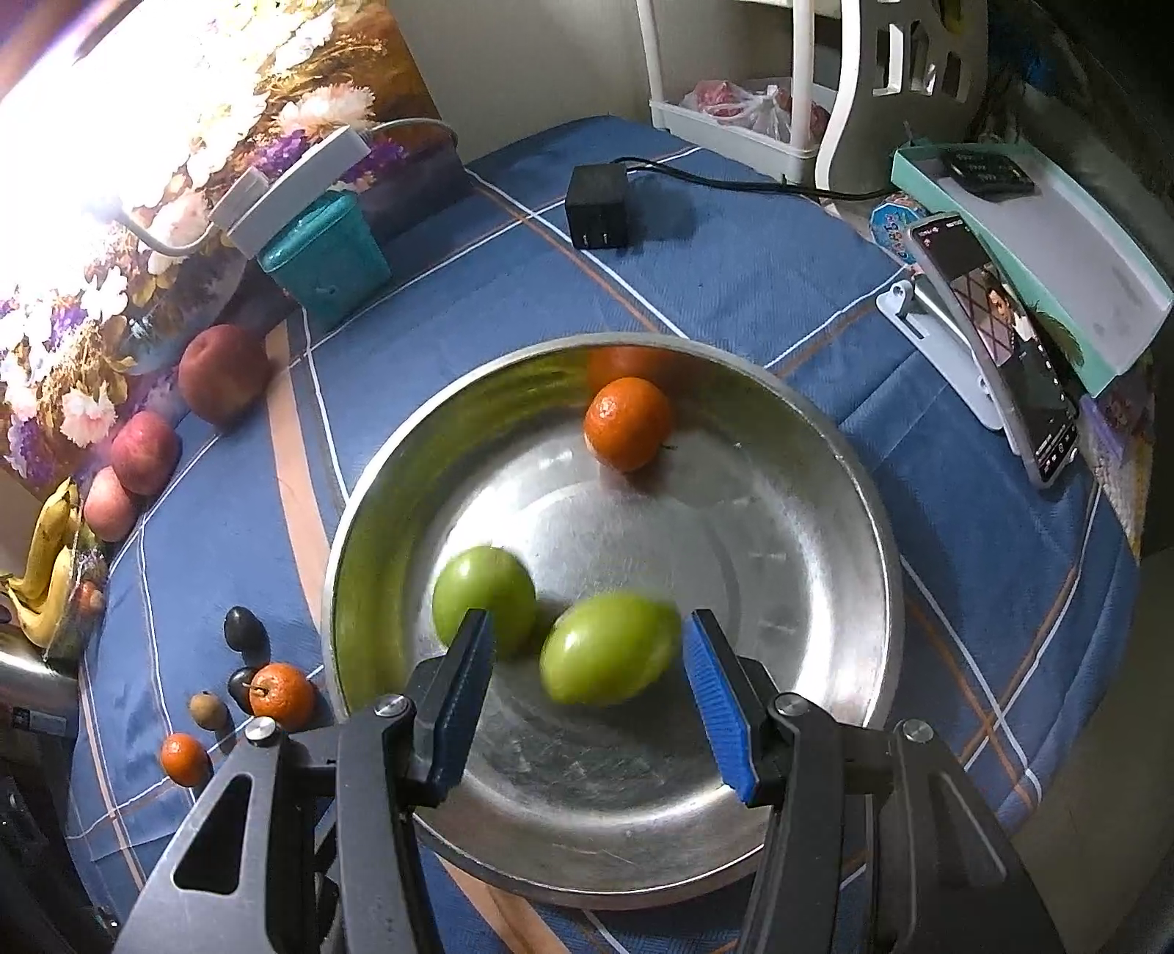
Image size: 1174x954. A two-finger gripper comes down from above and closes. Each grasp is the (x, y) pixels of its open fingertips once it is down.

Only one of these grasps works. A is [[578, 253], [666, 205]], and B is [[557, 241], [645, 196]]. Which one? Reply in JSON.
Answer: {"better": "B", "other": "slips"}

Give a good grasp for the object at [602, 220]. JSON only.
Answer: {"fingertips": [[561, 217], [647, 212]]}

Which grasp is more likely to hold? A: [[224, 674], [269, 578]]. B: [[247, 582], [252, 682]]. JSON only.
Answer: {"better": "A", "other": "blocked"}

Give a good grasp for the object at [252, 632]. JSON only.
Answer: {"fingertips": [[219, 635], [282, 627]]}

